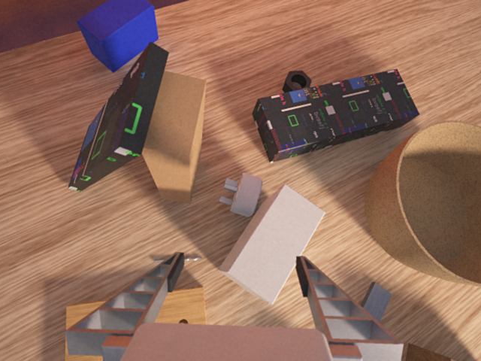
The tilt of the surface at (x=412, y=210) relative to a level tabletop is 0°.
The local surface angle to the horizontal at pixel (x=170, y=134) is 0°.
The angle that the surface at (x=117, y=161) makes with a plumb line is 0°.
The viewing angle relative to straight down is 18°.
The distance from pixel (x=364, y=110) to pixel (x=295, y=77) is 0.10 m.
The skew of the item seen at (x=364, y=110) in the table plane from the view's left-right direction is 18°.
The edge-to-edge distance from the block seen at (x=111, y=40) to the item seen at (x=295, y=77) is 0.17 m.
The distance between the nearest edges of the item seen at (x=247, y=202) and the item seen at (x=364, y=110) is 0.03 m.
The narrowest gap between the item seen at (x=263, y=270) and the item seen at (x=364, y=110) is 0.05 m.
